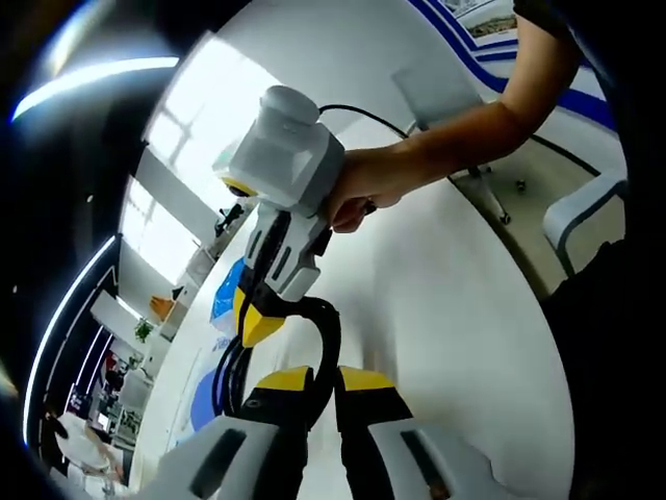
the surface at (287, 131) z distance from camera - 11 cm
range the surface at (351, 278) to the surface at (148, 230) - 467 cm
the surface at (351, 278) depth (from camera) - 23 cm
proximity winner the surface at (148, 230) vs the surface at (226, 233) - the surface at (226, 233)
camera range to the surface at (381, 79) - 152 cm
